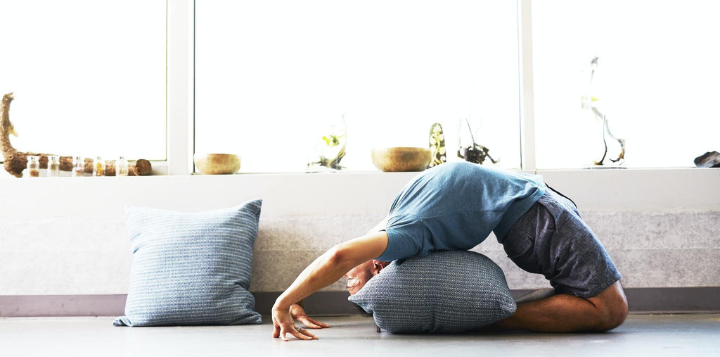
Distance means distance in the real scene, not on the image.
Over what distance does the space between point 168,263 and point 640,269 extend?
7.39 feet

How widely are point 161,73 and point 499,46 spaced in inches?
77.9

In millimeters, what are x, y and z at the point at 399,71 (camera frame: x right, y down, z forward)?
(227, -621, 3676)

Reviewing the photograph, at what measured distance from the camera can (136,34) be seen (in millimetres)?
3727

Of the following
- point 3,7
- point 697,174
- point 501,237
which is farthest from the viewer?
point 3,7

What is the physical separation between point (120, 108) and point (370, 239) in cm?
228

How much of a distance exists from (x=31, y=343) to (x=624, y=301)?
224cm

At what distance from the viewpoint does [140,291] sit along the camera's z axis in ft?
9.20

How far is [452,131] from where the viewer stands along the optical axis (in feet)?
11.8

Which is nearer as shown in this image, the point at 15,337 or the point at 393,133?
the point at 15,337

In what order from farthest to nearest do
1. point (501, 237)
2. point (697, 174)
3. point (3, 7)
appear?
point (3, 7) → point (697, 174) → point (501, 237)

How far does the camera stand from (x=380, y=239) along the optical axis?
6.86ft

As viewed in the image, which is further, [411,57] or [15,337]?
[411,57]

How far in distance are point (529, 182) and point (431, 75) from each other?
1.44 m

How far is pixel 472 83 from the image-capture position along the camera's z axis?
364cm

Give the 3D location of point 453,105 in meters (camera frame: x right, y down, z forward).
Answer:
(0.54, -0.42, 3.65)

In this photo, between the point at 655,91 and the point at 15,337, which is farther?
the point at 655,91

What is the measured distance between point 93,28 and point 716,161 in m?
3.56

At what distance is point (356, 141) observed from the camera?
3646 mm

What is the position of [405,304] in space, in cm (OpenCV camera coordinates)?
(16, 45, 226)

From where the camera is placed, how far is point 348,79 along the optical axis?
369cm

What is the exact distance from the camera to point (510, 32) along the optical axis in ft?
11.9

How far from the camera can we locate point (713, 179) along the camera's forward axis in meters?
3.18
